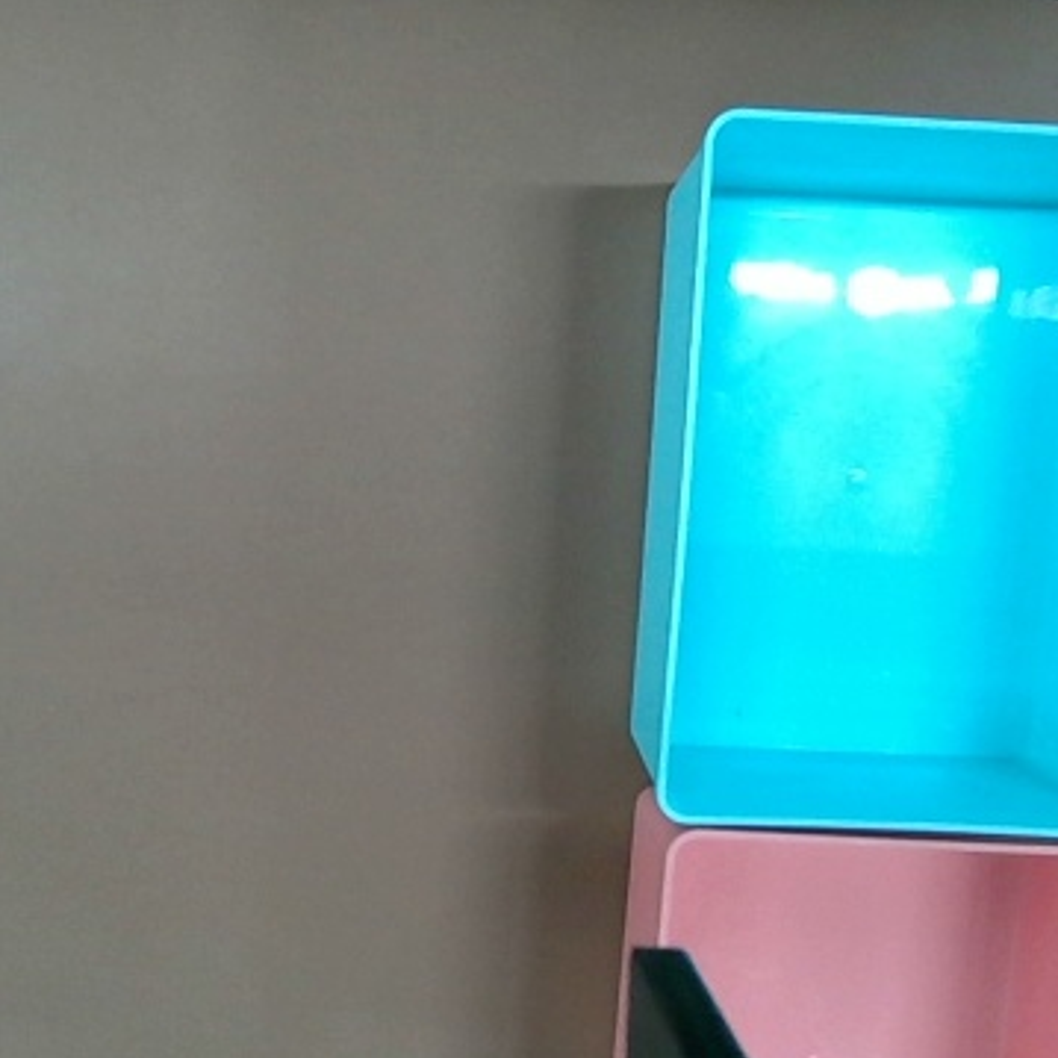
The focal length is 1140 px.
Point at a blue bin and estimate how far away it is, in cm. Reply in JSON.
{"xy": [944, 337], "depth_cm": 60.3}
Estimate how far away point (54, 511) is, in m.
0.610
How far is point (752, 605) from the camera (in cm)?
61.7
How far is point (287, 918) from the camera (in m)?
0.634
